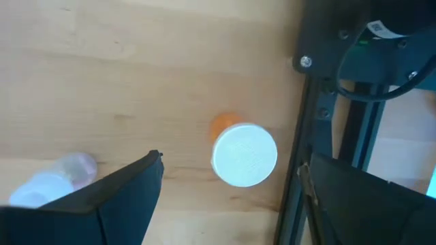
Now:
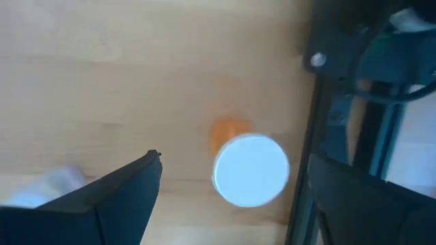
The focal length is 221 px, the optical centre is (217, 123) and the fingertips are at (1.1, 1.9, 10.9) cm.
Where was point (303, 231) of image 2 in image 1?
[292, 218]
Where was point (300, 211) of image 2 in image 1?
[289, 200]
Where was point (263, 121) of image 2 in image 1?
[257, 116]
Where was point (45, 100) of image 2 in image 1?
[63, 93]
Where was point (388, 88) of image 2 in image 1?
[368, 88]
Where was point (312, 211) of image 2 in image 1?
[300, 199]
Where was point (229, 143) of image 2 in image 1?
[225, 131]
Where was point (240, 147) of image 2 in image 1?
[236, 135]
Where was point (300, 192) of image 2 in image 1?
[290, 181]
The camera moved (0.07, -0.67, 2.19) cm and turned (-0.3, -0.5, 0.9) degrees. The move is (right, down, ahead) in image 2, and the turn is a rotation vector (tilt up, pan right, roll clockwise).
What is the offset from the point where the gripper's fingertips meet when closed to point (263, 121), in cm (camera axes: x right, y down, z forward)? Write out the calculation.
Match in image 1: (257, 116)
Lens distortion: small
With the camera's turn undone = (257, 116) rotated by (0.3, 0.5, -0.9) degrees = (259, 114)
Disparity in y = 114 - 121 = -7 px, too small to triangulate
Depth: about 19.3 cm
Right of the camera = (x - centre x) * depth / focal length = (263 - 217) * 19.3 / 221 = 4.0 cm
Down from the camera = (y - centre y) * depth / focal length = (121 - 123) * 19.3 / 221 = -0.2 cm
Offset = (right, down, depth) - fingertips = (4.0, -0.2, 19.3) - (1.1, 1.9, 10.9) = (2.9, -2.1, 8.4) cm
Between the fingers? no
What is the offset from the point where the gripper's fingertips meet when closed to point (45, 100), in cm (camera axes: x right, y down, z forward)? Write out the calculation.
Match in image 1: (63, 93)
Lens distortion: small
With the camera's turn undone = (63, 93) rotated by (0.3, 0.5, -0.9) degrees = (65, 94)
Disparity in x = 65 - 45 = 20 px
Pixels from centre = 65 - 217 = -152 px
Depth = (focal length * move right - pixels from centre * move ahead) / disparity = (221 * 0.07 - (-152) * 2.19) / 20 = (15.47 - (-332.88)) / 20 = 348.35 / 20 = 17.4 cm
Right of the camera: about -13.7 cm
Down from the camera: about -1.8 cm
Offset = (right, down, depth) - fingertips = (-13.7, -1.8, 17.4) - (1.1, 1.9, 10.9) = (-14.8, -3.7, 6.5) cm
Between the fingers? no
